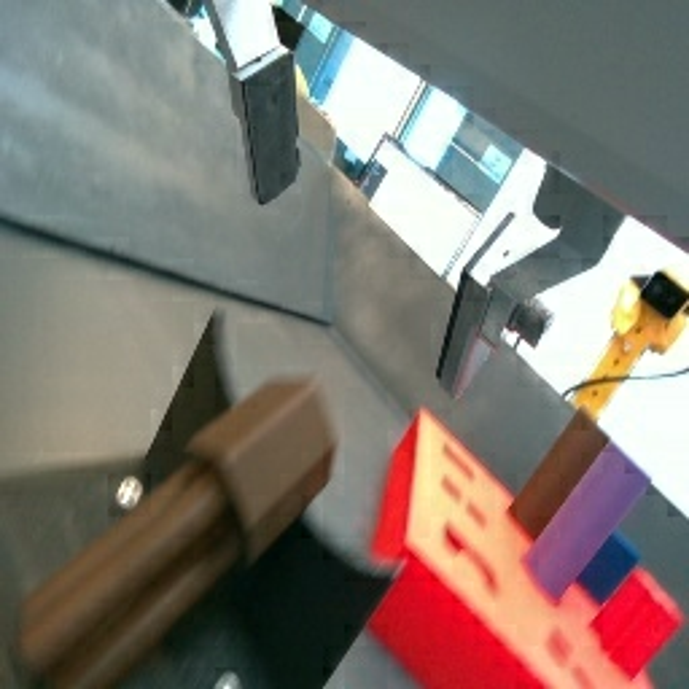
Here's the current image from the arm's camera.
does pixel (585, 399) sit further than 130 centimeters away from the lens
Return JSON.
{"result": false}

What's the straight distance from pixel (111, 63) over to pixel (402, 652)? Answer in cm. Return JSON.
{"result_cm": 40.0}

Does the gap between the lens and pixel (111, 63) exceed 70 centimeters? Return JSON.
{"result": false}

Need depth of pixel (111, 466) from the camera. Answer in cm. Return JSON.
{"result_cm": 19.1}

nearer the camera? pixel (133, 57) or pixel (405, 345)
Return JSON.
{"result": "pixel (133, 57)"}

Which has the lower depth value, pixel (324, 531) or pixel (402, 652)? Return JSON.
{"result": "pixel (324, 531)"}

